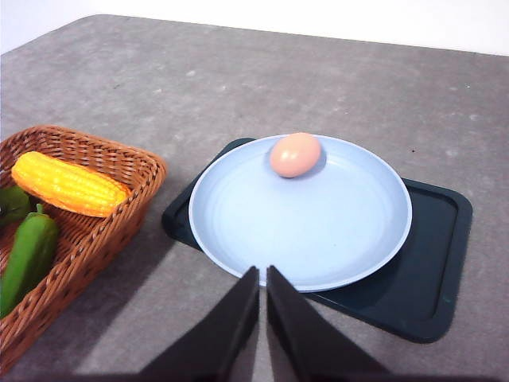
To be centred horizontally in the shot, must the bumpy yellow corn cob move to the right or to the left? Return JSON. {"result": "right"}
Which side is the basket located at (91, 242) on compared to the egg in the image, right or left? Return JSON. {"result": "left"}
is the egg down or up from the plate located at (329, 224) in the photo? one word answer
Return JSON. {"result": "up"}
To get to the basket located at (91, 242) in this view, which way must the black tray located at (407, 298) slide, left or right? Return JSON. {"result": "left"}
I need the plate located at (329, 224) at the basket located at (91, 242). Do I move it left or right in the picture? Return JSON. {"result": "left"}
Is a finger opening of 8 cm wide enough for the egg? Return JSON. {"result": true}
Does the black tray located at (407, 298) need to move down or up in the image so that it reaches the bumpy yellow corn cob? Return JSON. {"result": "up"}
